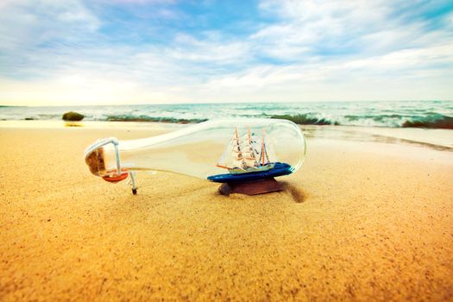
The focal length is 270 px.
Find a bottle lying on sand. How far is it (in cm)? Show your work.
Pixel: (205, 152)
Opposite edges: (86, 159), (305, 145)
Size in the image = √((305 - 86)² + (159 - 145)²) = 219 px
Physical size ≈ 15.1 cm
Distance = focal length · physical size / size in the image = 270 · 15.1 / 219 = 18.6 cm
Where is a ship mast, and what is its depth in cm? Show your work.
Pixel: (262, 148)
Opposite edges: (262, 129), (262, 165)
Size in the image = 165 - 129 = 36 px
Physical size ≈ 2.5 cm
Distance = focal length · physical size / size in the image = 270 · 2.5 / 36 = 18.8 cm
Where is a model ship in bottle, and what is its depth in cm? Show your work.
Pixel: (249, 160)
Opposite edges: (218, 161), (289, 165)
Size in the image = √((289 - 218)² + (165 - 161)²) = 71 px
Physical size ≈ 5.0 cm
Distance = focal length · physical size / size in the image = 270 · 5.0 / 71 = 19.0 cm
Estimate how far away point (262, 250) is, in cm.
13.0
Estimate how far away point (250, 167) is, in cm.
18.7
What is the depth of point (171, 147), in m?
0.17
